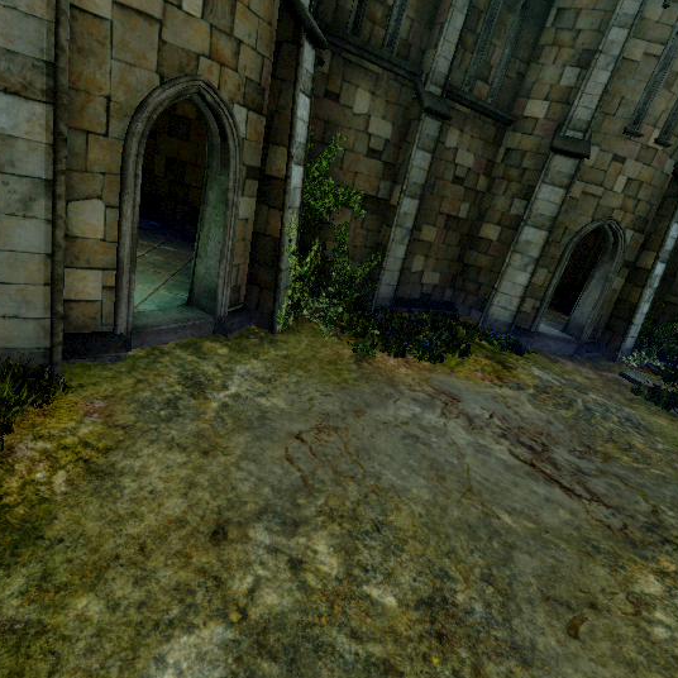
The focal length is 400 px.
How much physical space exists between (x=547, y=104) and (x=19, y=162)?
12.5m

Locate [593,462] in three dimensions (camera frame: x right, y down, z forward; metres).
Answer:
(4.11, 1.98, 6.75)

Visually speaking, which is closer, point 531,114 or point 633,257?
point 531,114

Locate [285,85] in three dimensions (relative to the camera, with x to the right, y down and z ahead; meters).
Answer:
(-0.93, -4.36, 6.74)

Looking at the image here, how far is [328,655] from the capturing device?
121 inches

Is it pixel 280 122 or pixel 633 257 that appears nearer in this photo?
pixel 280 122

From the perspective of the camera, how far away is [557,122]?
11.2 meters

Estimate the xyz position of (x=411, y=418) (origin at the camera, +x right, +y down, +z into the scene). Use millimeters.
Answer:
(1147, 1241, 6525)

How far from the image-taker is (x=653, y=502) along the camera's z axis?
231 inches

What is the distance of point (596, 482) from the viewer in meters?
6.22

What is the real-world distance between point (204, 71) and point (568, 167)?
9.81 meters

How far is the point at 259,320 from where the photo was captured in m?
8.29

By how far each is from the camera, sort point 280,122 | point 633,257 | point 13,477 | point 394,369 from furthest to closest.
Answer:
point 633,257, point 394,369, point 280,122, point 13,477

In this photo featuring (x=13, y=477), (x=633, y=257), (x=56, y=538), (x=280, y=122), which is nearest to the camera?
(x=56, y=538)

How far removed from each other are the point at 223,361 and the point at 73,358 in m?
2.14

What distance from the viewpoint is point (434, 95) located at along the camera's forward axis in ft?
31.4

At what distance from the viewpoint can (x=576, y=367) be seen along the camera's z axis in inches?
479

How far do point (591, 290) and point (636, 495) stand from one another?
8.88 m

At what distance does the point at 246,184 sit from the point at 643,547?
304 inches

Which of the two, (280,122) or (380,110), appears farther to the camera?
(380,110)

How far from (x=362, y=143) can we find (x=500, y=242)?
17.9 feet

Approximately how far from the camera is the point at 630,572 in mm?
4570

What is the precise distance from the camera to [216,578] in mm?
3400
